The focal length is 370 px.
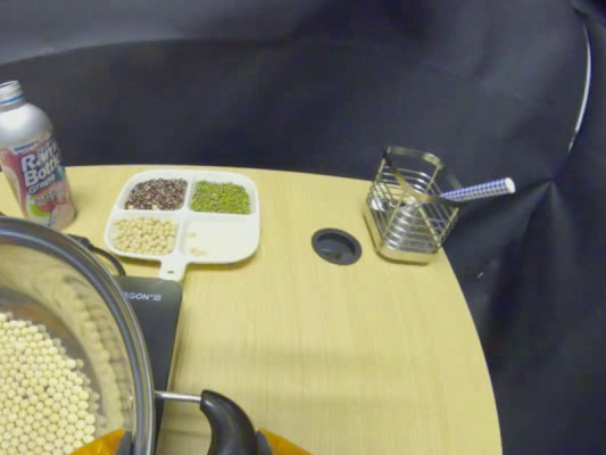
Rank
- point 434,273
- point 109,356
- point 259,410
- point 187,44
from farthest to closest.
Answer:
point 187,44 → point 434,273 → point 259,410 → point 109,356

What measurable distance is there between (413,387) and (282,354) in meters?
0.120

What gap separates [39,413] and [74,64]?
53.0 centimetres

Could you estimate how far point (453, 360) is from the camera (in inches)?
12.07

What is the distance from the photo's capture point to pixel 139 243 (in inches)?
13.10

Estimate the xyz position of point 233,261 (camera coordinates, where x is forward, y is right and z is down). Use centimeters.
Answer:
(32.9, -6.3, 3.5)

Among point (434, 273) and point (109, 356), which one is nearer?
point (109, 356)

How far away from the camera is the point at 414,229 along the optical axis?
37.4 centimetres

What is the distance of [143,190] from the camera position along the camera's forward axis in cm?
40.8

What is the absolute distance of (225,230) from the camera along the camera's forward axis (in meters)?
0.365

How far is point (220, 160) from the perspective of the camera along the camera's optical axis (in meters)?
0.598

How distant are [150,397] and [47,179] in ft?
1.020

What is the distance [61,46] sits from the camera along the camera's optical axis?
1.299 feet

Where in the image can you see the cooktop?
[150, 322]

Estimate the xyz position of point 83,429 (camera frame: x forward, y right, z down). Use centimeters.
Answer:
(14.1, -11.2, 12.1)

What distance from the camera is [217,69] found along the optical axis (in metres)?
0.488

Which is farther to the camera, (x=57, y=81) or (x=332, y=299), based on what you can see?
(x=57, y=81)
